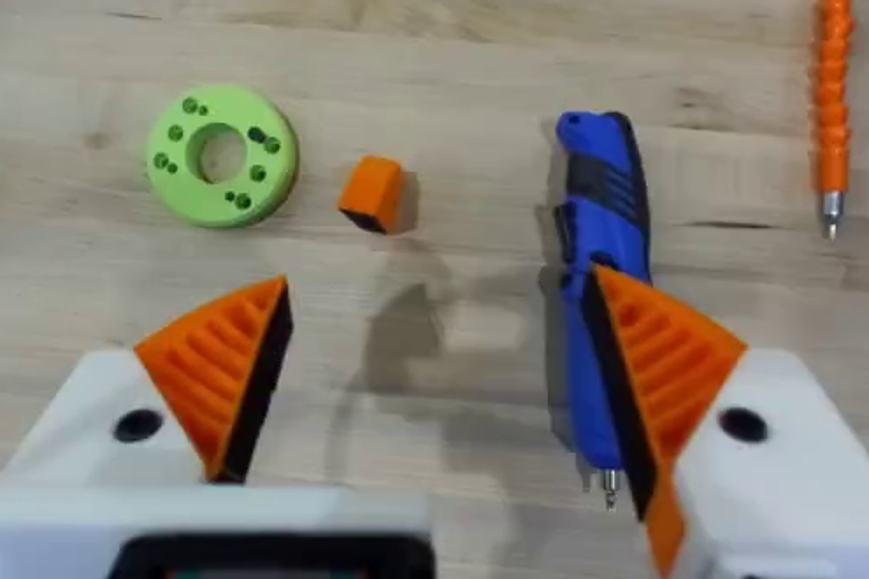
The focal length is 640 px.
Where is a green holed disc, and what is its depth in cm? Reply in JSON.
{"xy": [232, 202], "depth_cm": 39.1}
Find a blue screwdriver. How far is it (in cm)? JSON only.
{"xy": [603, 211], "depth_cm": 36.3}
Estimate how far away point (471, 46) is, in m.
0.412
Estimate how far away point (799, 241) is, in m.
0.394
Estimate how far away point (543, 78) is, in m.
0.409
